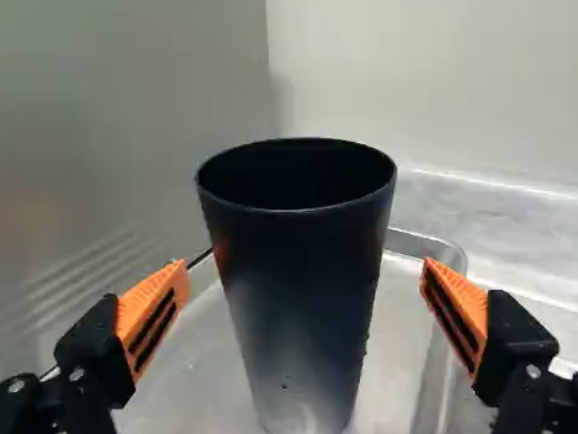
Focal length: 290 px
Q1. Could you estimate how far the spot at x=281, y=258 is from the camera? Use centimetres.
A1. 10.3

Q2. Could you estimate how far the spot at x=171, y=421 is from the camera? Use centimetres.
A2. 20.5

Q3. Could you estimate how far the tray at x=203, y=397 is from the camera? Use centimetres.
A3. 21.7

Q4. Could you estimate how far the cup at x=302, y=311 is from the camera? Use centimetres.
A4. 11.7

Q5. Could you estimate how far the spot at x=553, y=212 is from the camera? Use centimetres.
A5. 27.7

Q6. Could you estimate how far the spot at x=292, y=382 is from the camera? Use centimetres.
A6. 14.5

